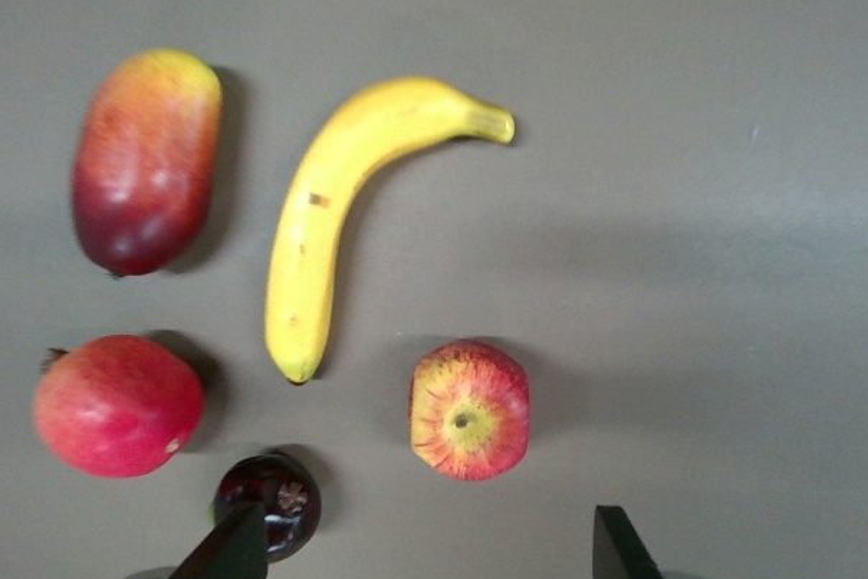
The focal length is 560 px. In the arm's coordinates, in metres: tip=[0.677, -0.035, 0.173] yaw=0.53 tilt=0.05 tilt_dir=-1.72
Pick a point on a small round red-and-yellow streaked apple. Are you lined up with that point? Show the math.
Small round red-and-yellow streaked apple: at (470, 391)
Spot straight below the gripper: (451, 420)
Error right in the image ≈ 0.010 m
Error up in the image ≈ 0.015 m
Image right, in the arm's axes = (cos(yaw), sin(yaw)) = (cos(0.53), sin(0.53)) = (0.863, 0.506)
Image up, in the arm's axes = (-sin(yaw), cos(yaw)) = (-0.506, 0.863)
Move = error right × image right + error up × image up = 0.010 × (0.863, 0.506) + 0.015 × (-0.506, 0.863) = (0.001, 0.018) m
New position = tip + move = (0.677, -0.035) + (0.001, 0.018) = (0.678, -0.017) m
Distance to move = √(0.001² + 0.018²) = 0.018 m
Lined up (within 0.02 m)? 0.018 < 0.02, so yes
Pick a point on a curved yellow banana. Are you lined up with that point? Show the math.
Curved yellow banana: at (400, 117)
Spot straight below the gripper: (451, 420)
Error right in the image ≈ -0.024 m
Error up in the image ≈ 0.153 m
Image right, in the arm's axes = (cos(yaw), sin(yaw)) = (cos(0.53), sin(0.53)) = (0.863, 0.506)
Image up, in the arm's axes = (-sin(yaw), cos(yaw)) = (-0.506, 0.863)
Move = error right × image right + error up × image up = -0.024 × (0.863, 0.506) + 0.153 × (-0.506, 0.863) = (-0.098, 0.120) m
New position = tip + move = (0.677, -0.035) + (-0.098, 0.120) = (0.579, 0.085) m
Distance to move = √((-0.098)² + 0.120²) = 0.155 m
Lined up (within 0.02 m)? 0.155 ≥ 0.02, so no
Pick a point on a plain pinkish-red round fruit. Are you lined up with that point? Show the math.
Plain pinkish-red round fruit: at (119, 404)
Spot straight below the gripper: (451, 420)
Error right in the image ≈ -0.170 m
Error up in the image ≈ 0.010 m
Image right, in the arm's axes = (cos(yaw), sin(yaw)) = (cos(0.53), sin(0.53)) = (0.863, 0.506)
Image up, in the arm's axes = (-sin(yaw), cos(yaw)) = (-0.506, 0.863)
Move = error right × image right + error up × image up = -0.170 × (0.863, 0.506) + 0.010 × (-0.506, 0.863) = (-0.152, -0.077) m
New position = tip + move = (0.677, -0.035) + (-0.152, -0.077) = (0.525, -0.112) m
Distance to move = √((-0.152)² + (-0.077)²) = 0.170 m
Lined up (within 0.02 m)? 0.170 ≥ 0.02, so no
